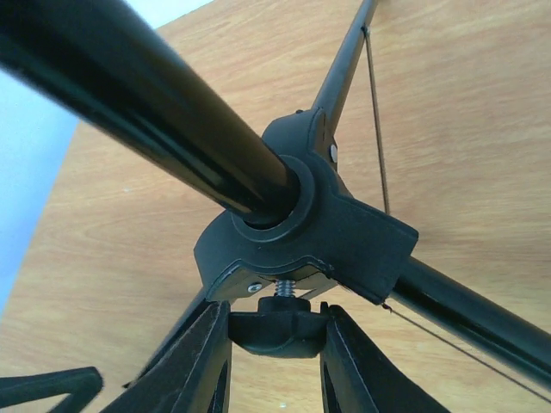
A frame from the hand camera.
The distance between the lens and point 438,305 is 3.2 in.
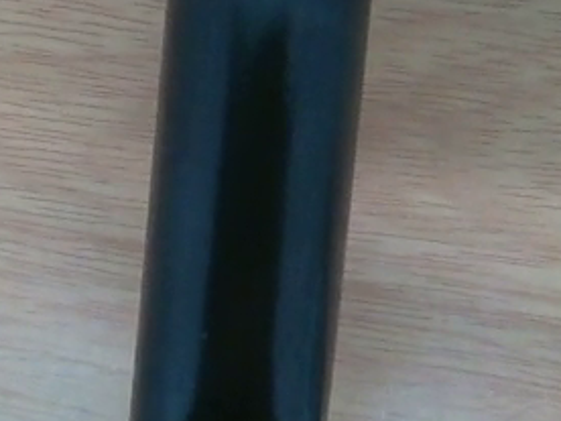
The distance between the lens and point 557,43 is 4.9 in.
